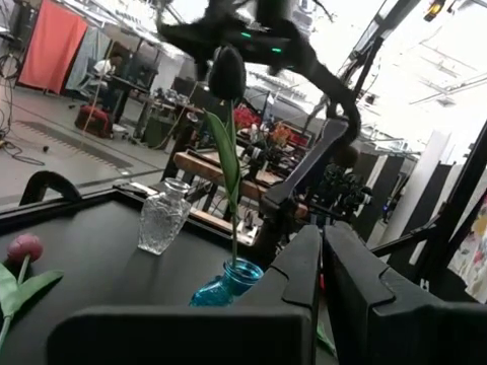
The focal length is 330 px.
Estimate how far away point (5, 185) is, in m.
2.446
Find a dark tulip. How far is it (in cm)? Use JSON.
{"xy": [233, 76], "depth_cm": 29.4}
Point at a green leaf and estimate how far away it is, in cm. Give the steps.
Pixel: (40, 282)
Edges: (17, 297), (55, 270)
Size in pixels = √((55 − 17)² + (297 − 270)²) = 47 px
Real size ≈ 5.7 cm
Distance = focal length × real size ÷ size in pixels = 330 × 5.7 ÷ 47 = 40.0 cm
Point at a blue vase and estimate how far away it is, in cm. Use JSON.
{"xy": [222, 290], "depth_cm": 34.4}
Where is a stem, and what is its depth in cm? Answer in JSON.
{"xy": [8, 318], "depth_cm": 32.3}
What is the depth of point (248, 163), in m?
1.944
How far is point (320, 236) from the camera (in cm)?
9.3
